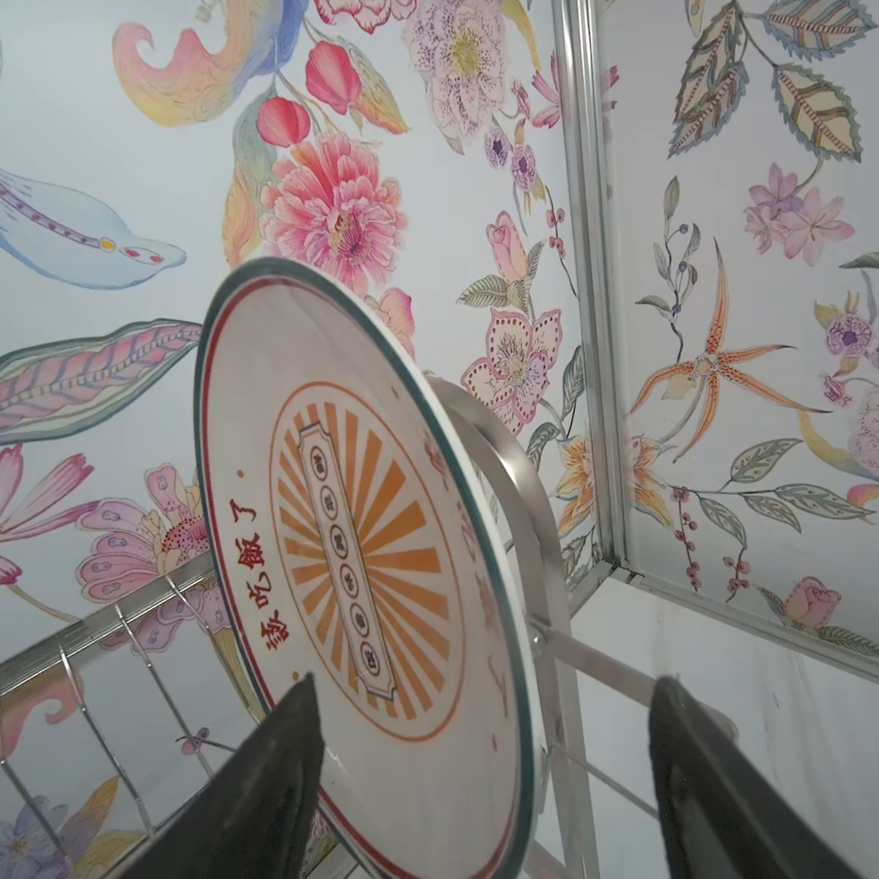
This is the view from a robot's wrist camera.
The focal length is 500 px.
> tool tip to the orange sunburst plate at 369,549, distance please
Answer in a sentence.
Distance is 0.086 metres.
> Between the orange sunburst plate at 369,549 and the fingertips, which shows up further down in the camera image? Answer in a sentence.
In the camera image, the fingertips appear further down.
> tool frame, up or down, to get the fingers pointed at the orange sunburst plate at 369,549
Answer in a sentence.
It's down in the gripper's frame.
